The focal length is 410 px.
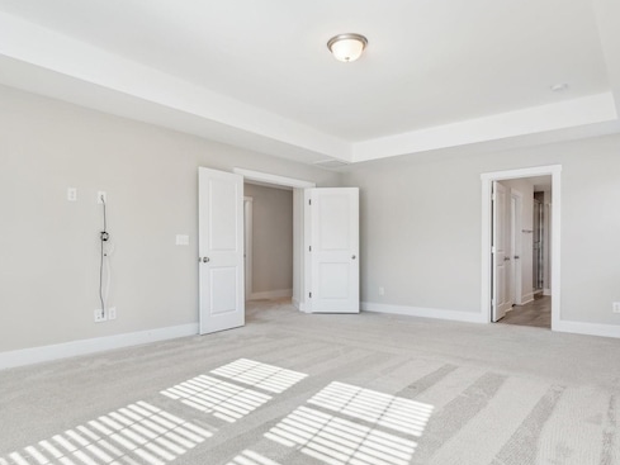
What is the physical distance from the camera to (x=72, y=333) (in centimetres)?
382

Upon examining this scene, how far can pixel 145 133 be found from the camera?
14.7 ft

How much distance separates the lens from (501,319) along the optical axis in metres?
6.12

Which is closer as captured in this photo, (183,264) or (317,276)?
(183,264)

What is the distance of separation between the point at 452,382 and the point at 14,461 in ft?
9.23

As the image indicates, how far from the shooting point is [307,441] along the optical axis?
2.16 meters

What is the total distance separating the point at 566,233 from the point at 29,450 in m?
5.74

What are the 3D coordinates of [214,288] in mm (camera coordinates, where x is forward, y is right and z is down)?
(5068, -1185, 700)

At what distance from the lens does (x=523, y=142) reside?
210 inches

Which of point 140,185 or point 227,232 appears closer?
point 140,185

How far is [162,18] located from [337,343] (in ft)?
11.0

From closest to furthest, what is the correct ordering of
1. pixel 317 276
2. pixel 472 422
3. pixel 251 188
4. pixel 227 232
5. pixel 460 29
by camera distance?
pixel 472 422 → pixel 460 29 → pixel 227 232 → pixel 317 276 → pixel 251 188

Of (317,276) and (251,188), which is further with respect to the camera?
(251,188)

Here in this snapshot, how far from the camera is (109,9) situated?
2.90m

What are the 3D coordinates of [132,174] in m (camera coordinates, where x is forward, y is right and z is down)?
(4.36, -1.88, -0.61)

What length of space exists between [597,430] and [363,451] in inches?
54.2

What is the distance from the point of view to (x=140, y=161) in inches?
175

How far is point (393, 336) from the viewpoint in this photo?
4812mm

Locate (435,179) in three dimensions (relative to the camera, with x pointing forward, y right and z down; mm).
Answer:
(6409, 1898, -794)

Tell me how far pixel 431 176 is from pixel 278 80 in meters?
3.25

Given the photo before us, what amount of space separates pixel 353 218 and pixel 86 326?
4.21 meters

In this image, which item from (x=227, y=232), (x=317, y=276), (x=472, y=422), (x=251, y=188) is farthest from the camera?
(x=251, y=188)

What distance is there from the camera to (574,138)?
519cm
